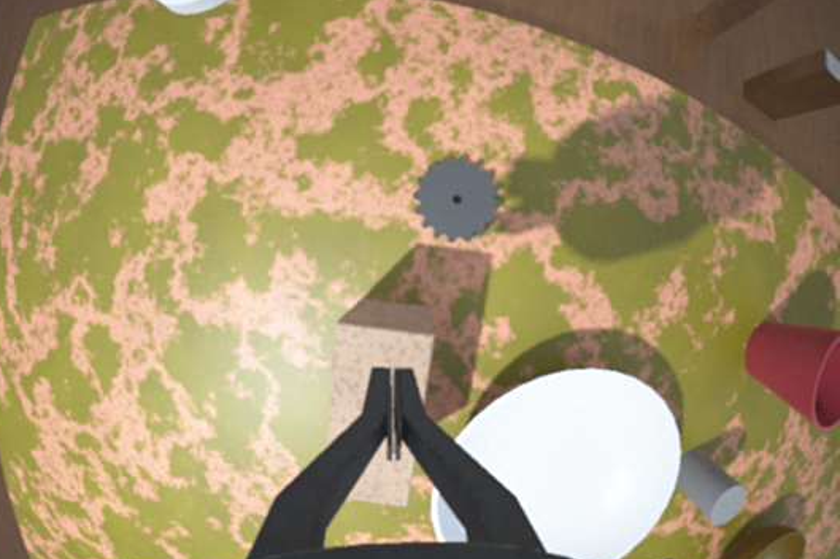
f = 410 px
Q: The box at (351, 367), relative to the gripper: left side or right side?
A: Left
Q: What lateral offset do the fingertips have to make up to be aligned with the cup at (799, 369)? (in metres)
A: 0.266 m to the right
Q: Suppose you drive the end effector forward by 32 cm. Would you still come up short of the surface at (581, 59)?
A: No
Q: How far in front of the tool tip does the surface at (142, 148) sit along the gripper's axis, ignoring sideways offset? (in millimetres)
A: ~163 mm
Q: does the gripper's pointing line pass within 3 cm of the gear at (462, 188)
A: No
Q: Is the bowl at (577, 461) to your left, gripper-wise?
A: No
